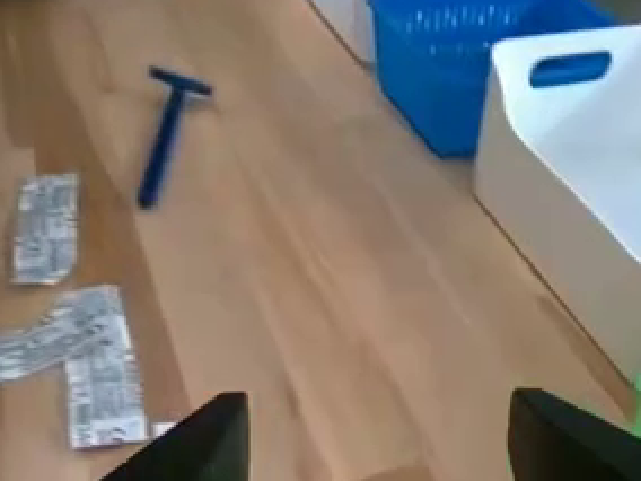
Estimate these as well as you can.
Q1. Please report how much more distance separates the camera from the surface at (420, 102) than from the surface at (224, 418). Measure in centimeters.
A1. 35.9

Q2. Please report how much more distance separates the camera from the surface at (339, 62) than from the surface at (549, 242). Measure in centimeters.
A2. 16.5

Q3. Please report how much more distance separates the camera from the surface at (513, 267) than from the surface at (262, 466). Measure in centimeters.
A3. 10.3

Q4. how far the surface at (549, 242) from the surface at (262, 466)
Measure in centimeters.
A4. 18.3

Q5. Please give distance of the surface at (339, 62) from the surface at (513, 267). Measure in centimeters.
A5. 22.2

Q6. How far away does the surface at (145, 156) sit from the point where this was shot? Measure in centimeters.
A6. 42.5

